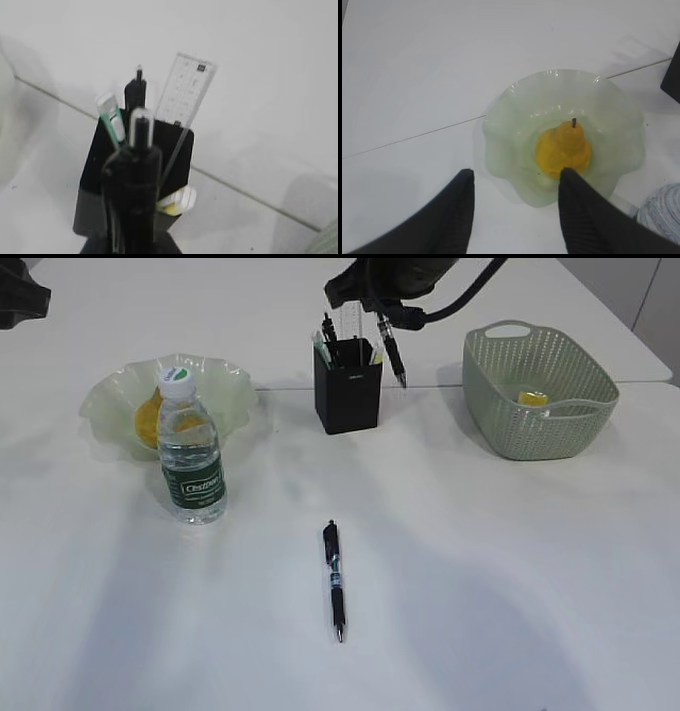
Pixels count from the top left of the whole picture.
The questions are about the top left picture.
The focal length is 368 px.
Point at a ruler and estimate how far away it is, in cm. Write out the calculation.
Location: (183, 98)
Edges: (165, 83), (202, 98)
Apparent size = sqrt((202 - 165)^2 + (98 - 83)^2) = 40 px
Physical size ≈ 2.9 cm
Depth = focal length * physical size / apparent size = 368 * 2.9 / 40 = 26.7 cm
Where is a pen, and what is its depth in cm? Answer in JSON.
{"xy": [131, 217], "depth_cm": 10.3}
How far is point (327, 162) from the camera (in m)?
0.42
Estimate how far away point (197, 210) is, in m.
0.37
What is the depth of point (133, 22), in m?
0.47
